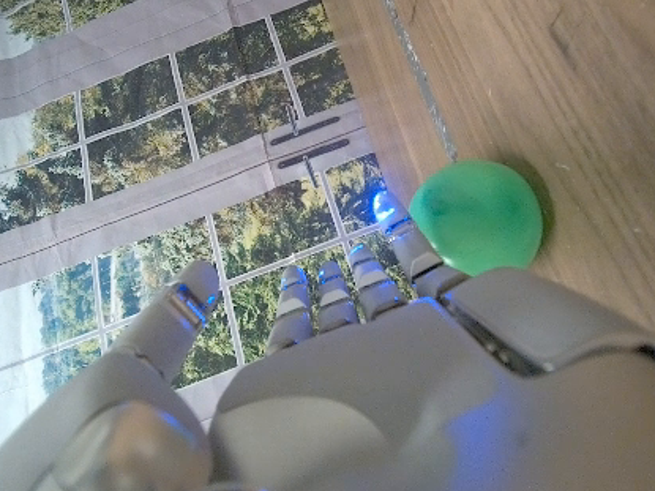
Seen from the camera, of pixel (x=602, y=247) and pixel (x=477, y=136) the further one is pixel (x=477, y=136).
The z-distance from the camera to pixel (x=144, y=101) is 651 mm.
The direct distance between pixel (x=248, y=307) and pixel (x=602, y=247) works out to 449 mm.
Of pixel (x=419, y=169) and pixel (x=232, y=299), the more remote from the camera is pixel (x=232, y=299).
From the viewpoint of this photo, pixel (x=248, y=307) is 528 mm away.
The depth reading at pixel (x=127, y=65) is 678 mm.
